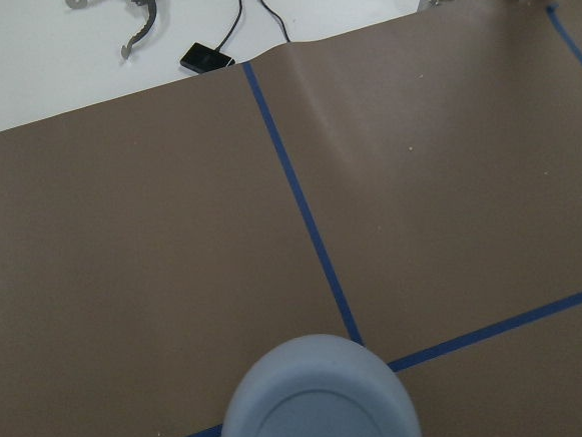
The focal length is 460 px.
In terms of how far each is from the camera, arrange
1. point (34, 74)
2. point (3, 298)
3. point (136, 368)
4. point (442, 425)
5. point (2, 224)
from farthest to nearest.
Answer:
1. point (34, 74)
2. point (2, 224)
3. point (3, 298)
4. point (136, 368)
5. point (442, 425)

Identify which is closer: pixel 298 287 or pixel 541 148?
pixel 298 287

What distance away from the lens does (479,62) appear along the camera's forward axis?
1.836 ft

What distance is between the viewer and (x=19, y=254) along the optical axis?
493mm

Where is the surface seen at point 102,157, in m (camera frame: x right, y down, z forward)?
(-0.216, -0.070, 0.532)

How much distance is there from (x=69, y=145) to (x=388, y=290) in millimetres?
395

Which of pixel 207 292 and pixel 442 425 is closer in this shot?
pixel 442 425

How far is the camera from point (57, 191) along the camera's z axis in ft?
1.70

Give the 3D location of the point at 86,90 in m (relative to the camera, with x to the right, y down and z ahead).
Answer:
(-0.305, -0.191, 0.692)

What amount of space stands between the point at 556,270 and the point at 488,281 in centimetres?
6.9

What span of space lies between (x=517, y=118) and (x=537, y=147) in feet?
0.13

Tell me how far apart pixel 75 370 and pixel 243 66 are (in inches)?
15.21

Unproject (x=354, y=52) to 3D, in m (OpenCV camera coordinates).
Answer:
(0.077, -0.204, 0.572)

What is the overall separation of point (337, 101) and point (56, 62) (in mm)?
460

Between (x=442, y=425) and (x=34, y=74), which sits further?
(x=34, y=74)

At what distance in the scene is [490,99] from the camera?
1.772ft

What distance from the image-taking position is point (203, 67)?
68.8cm

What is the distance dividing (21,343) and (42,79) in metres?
0.43

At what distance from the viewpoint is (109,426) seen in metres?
0.43

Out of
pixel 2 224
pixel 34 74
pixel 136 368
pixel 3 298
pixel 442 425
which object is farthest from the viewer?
pixel 34 74

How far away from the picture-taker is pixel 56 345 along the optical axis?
1.498ft

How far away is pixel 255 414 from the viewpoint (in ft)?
0.59

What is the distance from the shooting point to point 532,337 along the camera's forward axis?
17.43 inches
